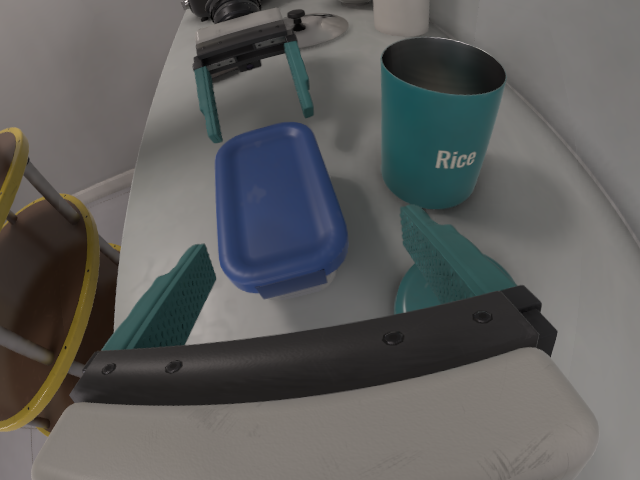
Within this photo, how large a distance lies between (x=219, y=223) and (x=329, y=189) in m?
0.091

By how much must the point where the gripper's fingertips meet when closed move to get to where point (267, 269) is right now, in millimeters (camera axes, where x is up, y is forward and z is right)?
(-18, 42, -27)

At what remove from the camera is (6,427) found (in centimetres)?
34.0

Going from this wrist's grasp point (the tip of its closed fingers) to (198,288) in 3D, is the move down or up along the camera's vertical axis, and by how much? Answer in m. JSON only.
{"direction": "down", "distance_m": 0.022}

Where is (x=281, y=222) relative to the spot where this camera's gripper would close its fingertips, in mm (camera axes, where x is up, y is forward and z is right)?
(16, 67, -20)

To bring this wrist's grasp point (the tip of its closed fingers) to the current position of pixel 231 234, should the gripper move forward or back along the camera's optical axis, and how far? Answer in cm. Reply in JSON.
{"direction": "forward", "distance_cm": 6.3}

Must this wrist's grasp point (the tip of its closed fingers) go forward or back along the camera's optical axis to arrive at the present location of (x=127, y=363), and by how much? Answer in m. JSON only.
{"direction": "back", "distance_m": 0.114}

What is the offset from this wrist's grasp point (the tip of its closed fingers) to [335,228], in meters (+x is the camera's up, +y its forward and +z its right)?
(0.011, 0.053, 0.020)

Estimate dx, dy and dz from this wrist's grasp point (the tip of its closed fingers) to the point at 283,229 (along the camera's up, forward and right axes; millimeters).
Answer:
(10, 63, -18)

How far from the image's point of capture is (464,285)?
10.0 cm

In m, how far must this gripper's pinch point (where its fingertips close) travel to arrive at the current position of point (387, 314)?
0.121

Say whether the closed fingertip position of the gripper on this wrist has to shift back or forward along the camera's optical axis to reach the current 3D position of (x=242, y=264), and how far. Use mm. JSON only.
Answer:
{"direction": "forward", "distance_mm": 49}

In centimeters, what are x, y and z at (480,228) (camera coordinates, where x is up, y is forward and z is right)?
(1.1, 29.9, 15.7)

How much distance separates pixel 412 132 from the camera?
0.250 meters

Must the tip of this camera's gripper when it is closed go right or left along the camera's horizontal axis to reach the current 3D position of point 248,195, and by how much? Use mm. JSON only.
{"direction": "left", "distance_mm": 51}

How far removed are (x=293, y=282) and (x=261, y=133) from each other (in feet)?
0.522

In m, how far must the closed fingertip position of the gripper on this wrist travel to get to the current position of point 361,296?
0.114

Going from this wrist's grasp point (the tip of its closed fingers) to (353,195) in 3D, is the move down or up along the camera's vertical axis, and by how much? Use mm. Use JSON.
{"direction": "up", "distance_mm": 48}

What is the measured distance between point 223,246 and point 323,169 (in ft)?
0.336

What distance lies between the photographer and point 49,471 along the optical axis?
0.038 m
